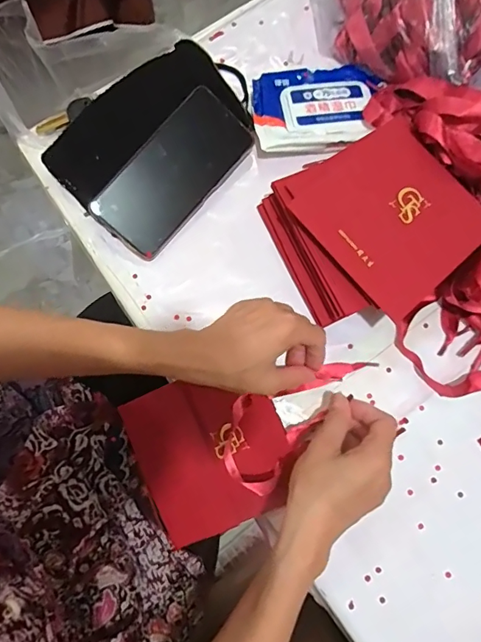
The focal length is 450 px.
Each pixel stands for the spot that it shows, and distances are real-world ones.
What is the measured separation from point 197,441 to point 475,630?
29.3 cm

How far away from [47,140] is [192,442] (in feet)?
1.103

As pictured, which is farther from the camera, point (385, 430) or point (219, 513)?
point (219, 513)

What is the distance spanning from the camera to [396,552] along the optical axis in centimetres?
41.0

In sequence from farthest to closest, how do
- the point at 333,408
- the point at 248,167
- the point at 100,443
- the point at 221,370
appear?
the point at 100,443, the point at 248,167, the point at 333,408, the point at 221,370

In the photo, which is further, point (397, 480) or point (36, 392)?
point (36, 392)

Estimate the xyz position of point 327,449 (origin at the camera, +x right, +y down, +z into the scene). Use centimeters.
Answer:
(7.0, 10.3, 36.3)

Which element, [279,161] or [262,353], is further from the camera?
[279,161]

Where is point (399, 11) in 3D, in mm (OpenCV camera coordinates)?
(152, -295, 422)

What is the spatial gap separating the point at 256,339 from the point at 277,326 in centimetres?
2.0

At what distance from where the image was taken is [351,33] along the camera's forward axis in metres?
0.465

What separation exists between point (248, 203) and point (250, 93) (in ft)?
0.411

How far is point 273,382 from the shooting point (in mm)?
375

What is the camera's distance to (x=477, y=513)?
1.375ft

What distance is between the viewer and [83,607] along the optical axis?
15.41 inches

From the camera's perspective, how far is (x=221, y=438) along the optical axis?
1.360 feet

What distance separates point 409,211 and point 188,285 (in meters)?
0.218

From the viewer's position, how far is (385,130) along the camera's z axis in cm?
41.9

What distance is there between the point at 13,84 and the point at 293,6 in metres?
0.358

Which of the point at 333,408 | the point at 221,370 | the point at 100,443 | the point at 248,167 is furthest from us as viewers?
the point at 100,443

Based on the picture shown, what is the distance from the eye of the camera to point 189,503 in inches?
16.36

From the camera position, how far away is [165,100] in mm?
429

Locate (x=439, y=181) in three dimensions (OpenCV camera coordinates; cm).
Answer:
(18.3, -12.8, 41.2)
